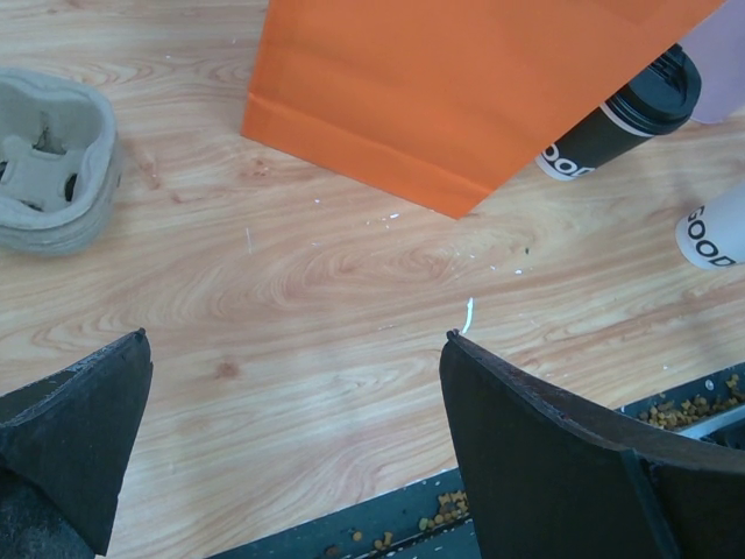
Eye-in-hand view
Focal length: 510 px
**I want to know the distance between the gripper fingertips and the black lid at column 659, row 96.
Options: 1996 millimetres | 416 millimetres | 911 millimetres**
416 millimetres

